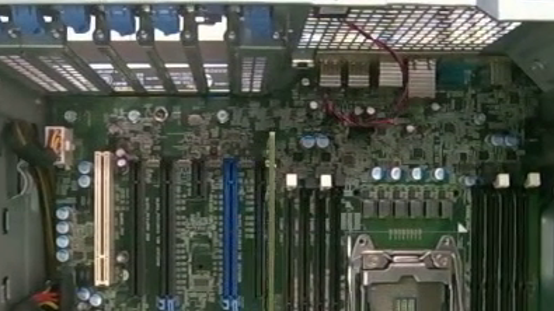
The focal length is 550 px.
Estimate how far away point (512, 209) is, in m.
0.362
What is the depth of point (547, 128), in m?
0.353
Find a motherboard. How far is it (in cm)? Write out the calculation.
Position in the image: (366, 254)
Endpoints: (77, 287), (534, 280)
Span in pixels = sqrt((534 - 77)^2 + (287 - 280)^2) = 457 px
Physical span: about 30.1 cm
Distance from the camera = focal length * physical span / span in pixels = 550 * 30.1 / 457 = 36.2 cm
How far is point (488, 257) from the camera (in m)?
0.363
